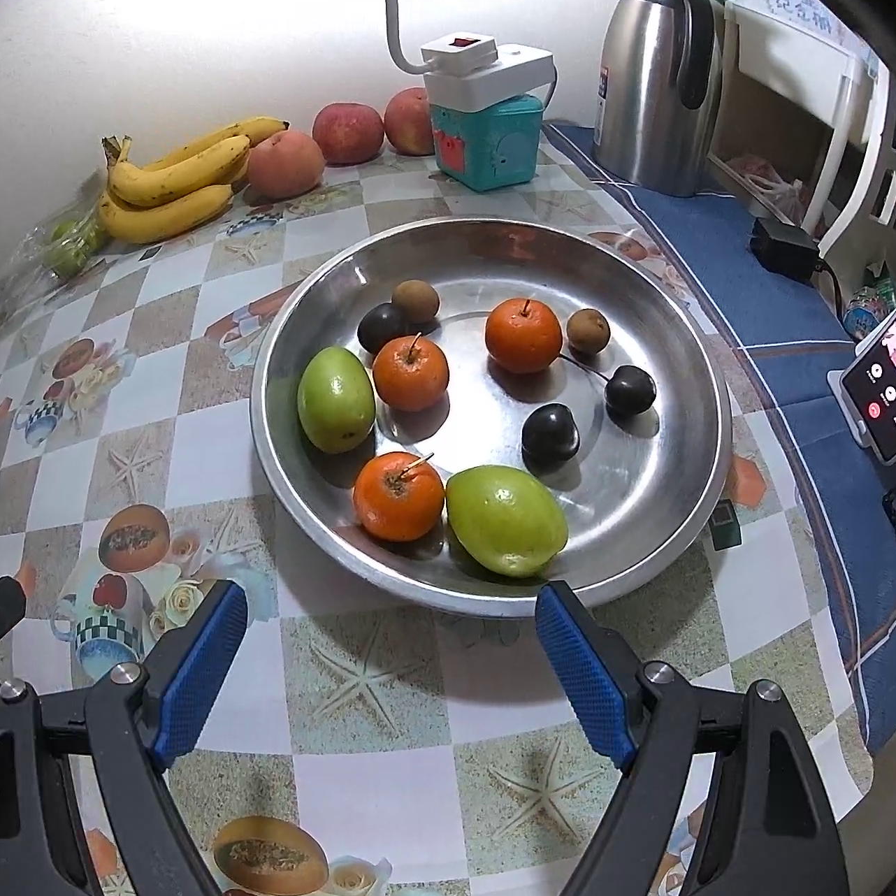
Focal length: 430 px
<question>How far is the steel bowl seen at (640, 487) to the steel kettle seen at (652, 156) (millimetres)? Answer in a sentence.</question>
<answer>The distance is about 357 mm.</answer>
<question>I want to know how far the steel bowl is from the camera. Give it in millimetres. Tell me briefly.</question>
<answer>Depth: 178 mm.</answer>
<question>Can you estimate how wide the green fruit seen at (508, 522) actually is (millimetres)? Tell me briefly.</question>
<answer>Something like 48 mm.</answer>
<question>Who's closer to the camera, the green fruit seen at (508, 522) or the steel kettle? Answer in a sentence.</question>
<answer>It's the green fruit.</answer>
